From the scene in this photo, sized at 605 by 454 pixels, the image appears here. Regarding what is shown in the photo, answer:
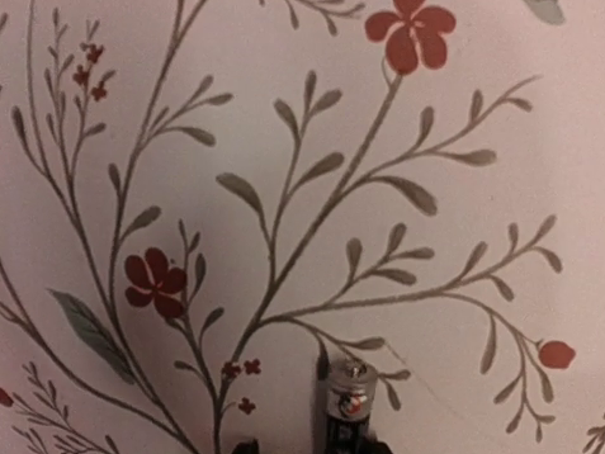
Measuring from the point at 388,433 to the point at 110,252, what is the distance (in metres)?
0.07

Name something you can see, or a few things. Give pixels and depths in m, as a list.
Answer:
- dark battery [346,450]: 0.087 m

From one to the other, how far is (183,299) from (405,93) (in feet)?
0.20

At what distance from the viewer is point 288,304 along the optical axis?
0.284ft

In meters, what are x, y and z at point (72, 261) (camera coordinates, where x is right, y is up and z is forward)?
(-0.052, -0.008, 0.088)

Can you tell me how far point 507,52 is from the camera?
0.07 meters

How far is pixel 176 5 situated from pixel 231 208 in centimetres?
4.3

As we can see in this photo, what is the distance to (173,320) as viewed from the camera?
89 millimetres

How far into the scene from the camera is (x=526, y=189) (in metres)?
0.08

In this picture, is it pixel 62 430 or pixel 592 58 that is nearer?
pixel 592 58

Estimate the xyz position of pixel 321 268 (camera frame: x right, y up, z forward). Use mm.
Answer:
(4, -8, 85)

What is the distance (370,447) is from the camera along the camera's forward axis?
0.09m

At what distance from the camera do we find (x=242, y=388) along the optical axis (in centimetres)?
9.1

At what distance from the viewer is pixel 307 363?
8.9 cm

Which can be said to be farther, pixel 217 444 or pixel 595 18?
pixel 217 444

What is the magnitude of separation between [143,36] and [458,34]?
0.06 metres

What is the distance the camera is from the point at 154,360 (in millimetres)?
91
